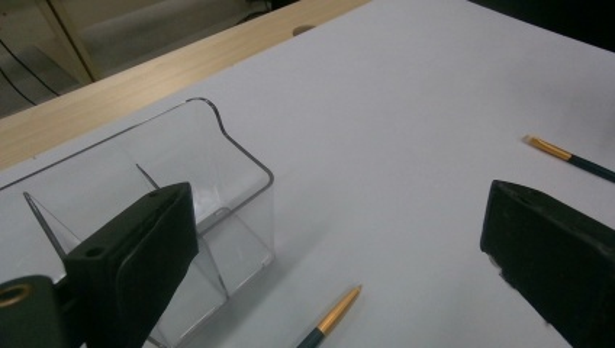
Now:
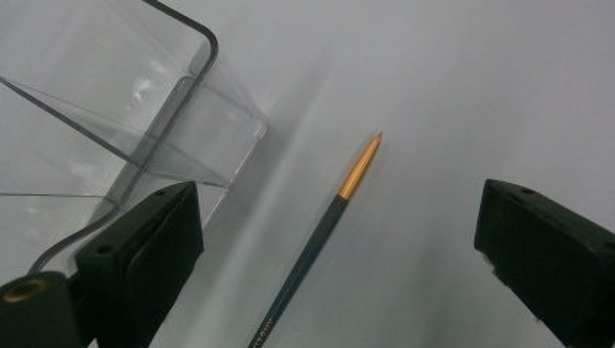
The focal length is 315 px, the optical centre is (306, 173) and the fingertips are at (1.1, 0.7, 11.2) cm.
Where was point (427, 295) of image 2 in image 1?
out of view
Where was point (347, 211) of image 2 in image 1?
out of view
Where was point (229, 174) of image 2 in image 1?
[232, 287]
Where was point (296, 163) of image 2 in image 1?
[288, 291]
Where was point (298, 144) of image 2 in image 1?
[292, 278]
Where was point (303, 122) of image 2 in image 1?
[301, 263]
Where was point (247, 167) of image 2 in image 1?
[247, 285]
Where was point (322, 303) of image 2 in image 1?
out of view
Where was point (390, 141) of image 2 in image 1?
[368, 295]
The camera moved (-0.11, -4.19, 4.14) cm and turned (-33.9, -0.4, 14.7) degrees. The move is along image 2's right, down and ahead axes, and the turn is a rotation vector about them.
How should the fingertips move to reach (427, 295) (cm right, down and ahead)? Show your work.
In image 1: out of view, so can't triangulate
Depth ≈ 16.2 cm
Right of the camera = (x - centre x) * depth / focal length = (427 - 306) * 16.2 / 315 = 6.2 cm
Down from the camera = (y - centre y) * depth / focal length = (295 - 173) * 16.2 / 315 = 6.3 cm
From the fingertips = (right, down, depth) - fingertips = (6.2, 6.3, 16.2) - (1.1, 0.7, 11.2) = (5.1, 5.6, 5.0) cm
Is that point where the fingertips would close? no
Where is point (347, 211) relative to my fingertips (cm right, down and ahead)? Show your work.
In image 1: out of view, so can't triangulate
Depth ≈ 16.8 cm
Right of the camera = (x - centre x) * depth / focal length = (347 - 306) * 16.8 / 315 = 2.2 cm
Down from the camera = (y - centre y) * depth / focal length = (211 - 173) * 16.8 / 315 = 2.0 cm
From the fingertips = (right, down, depth) - fingertips = (2.2, 2.0, 16.8) - (1.1, 0.7, 11.2) = (1.1, 1.3, 5.6) cm
Is that point where the fingertips would close? no
